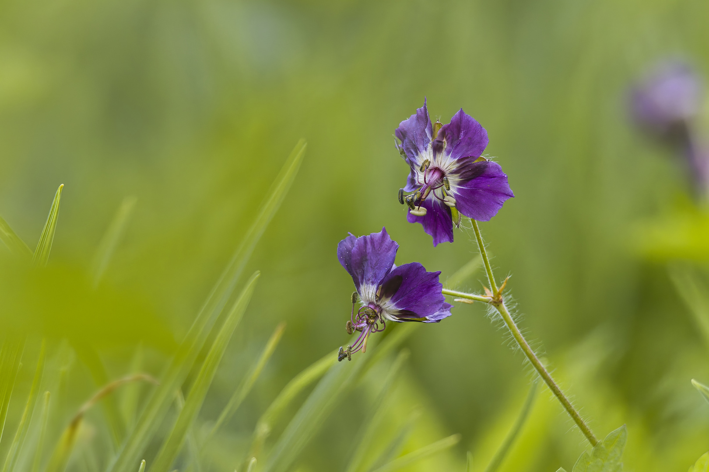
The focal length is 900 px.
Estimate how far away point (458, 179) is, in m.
0.152
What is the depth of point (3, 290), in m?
0.083
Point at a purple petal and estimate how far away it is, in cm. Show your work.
Pixel: (415, 133)
Edges: (408, 163), (425, 98)
Size in the image = √((425 - 408)² + (163 - 98)²) = 67 px
True size ≈ 1.1 cm
Distance = focal length × true size / size in the image = 900 × 1.1 / 67 = 14.8 cm
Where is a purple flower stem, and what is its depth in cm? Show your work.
Pixel: (520, 338)
Edges: (471, 219), (592, 444)
Size in the image = √((592 - 471)² + (444 - 219)²) = 255 px
True size ≈ 3.9 cm
Distance = focal length × true size / size in the image = 900 × 3.9 / 255 = 13.8 cm
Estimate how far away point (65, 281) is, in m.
0.080
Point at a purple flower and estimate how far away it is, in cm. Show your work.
Pixel: (448, 172)
Edges: (424, 99), (452, 241)
Size in the image = √((452 - 424)² + (241 - 99)²) = 145 px
True size ≈ 2.4 cm
Distance = focal length × true size / size in the image = 900 × 2.4 / 145 = 14.9 cm
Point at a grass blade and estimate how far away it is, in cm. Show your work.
Pixel: (249, 379)
Edges: (210, 436), (284, 323)
Size in the image = √((284 - 210)² + (436 - 323)²) = 135 px
True size ≈ 2.6 cm
Distance = focal length × true size / size in the image = 900 × 2.6 / 135 = 17.3 cm
